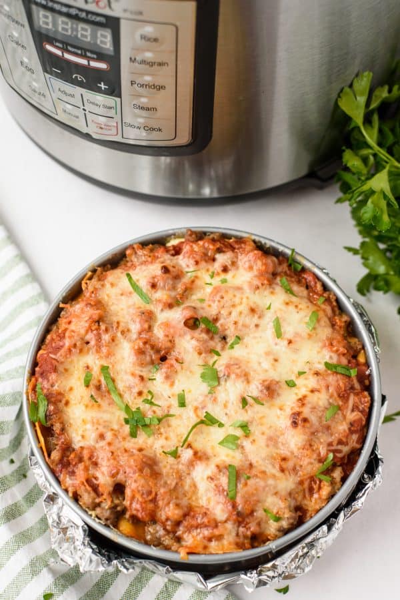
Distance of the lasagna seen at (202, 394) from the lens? Roughly 52.3 cm.
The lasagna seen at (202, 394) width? It measures about 17.5 cm.
